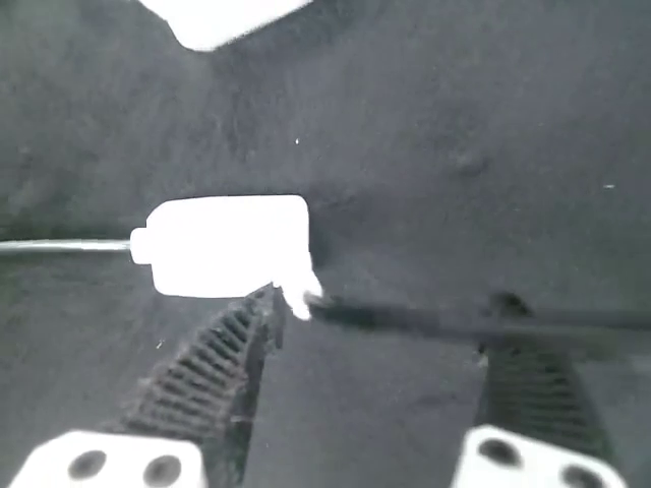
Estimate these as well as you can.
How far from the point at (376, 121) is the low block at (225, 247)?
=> 2.5 inches
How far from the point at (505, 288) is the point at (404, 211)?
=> 1.8 inches
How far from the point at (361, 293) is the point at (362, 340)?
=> 0.8 inches
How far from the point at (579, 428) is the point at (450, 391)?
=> 4.1 inches
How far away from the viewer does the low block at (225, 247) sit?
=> 5.8 inches
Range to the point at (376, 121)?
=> 5.7 inches
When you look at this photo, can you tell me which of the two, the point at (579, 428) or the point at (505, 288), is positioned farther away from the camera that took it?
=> the point at (505, 288)
